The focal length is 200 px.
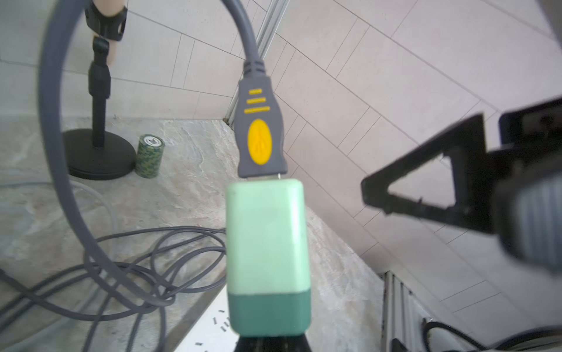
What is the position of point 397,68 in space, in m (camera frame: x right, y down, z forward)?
(0.302, -0.263, 0.474)

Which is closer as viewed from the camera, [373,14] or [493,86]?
[493,86]

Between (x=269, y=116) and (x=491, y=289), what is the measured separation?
730 mm

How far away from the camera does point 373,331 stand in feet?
1.311

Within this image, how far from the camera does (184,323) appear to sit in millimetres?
246

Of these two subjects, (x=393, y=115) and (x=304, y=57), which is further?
(x=304, y=57)

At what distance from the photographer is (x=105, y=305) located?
0.723 ft

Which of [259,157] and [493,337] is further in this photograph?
[493,337]

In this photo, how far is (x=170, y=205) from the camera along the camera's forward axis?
0.350 m

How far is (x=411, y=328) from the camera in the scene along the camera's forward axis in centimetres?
45.8

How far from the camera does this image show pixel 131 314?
226mm

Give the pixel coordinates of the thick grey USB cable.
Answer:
[261,134]

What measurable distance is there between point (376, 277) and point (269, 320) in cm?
57.2

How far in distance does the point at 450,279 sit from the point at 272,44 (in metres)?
0.808

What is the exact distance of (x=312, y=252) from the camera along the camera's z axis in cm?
46.1

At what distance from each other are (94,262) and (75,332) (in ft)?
0.228

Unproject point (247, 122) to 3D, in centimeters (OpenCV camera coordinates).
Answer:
(-1.2, -2.6, 8.8)

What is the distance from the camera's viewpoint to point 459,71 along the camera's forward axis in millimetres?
424
